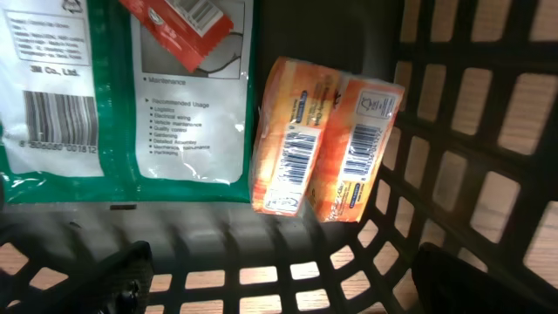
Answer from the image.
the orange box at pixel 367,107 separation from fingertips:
80 mm
